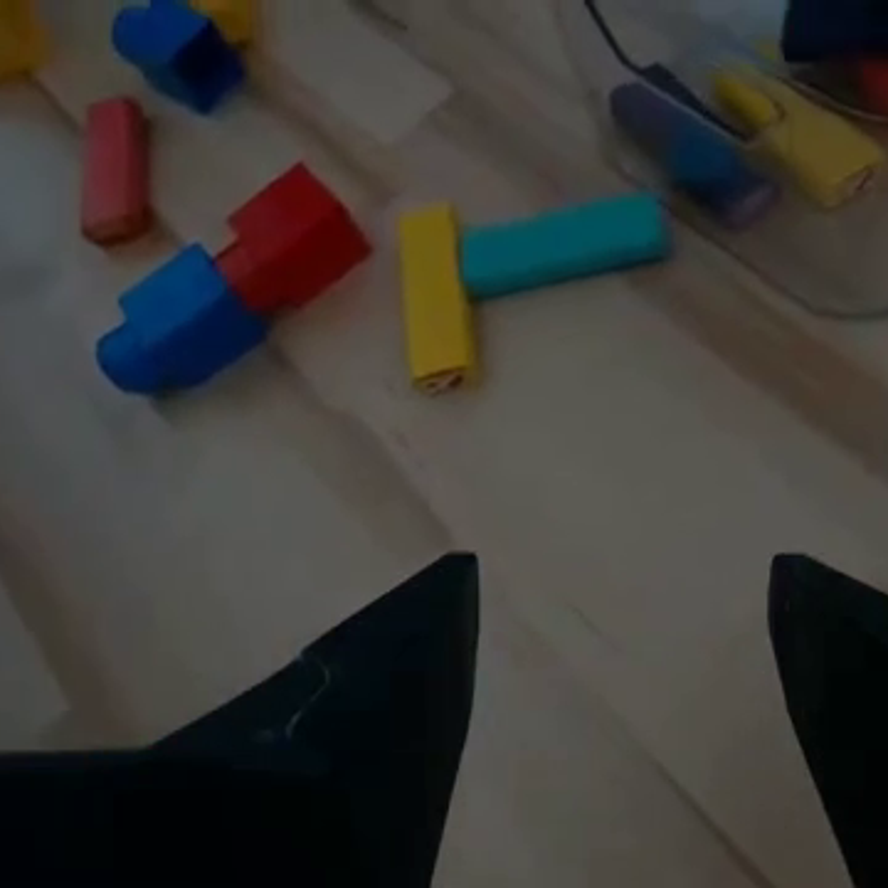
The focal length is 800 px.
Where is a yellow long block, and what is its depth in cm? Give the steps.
Pixel: (440, 336)
Endpoints: (406, 302), (468, 296)
Size in the image = √((468 − 406)² + (302 − 296)²) = 62 px
Real size ≈ 2.3 cm
Distance from the camera = focal length × real size ÷ size in the image = 800 × 2.3 ÷ 62 = 29.7 cm
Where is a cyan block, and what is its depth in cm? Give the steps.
Pixel: (605, 235)
Endpoints: (462, 268), (665, 222)
Size in the image = √((665 − 462)² + (268 − 222)²) = 208 px
Real size ≈ 7.7 cm
Distance from the camera = focal length × real size ÷ size in the image = 800 × 7.7 ÷ 208 = 29.6 cm
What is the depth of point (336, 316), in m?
0.322
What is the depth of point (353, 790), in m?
0.060
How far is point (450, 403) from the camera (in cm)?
29.7
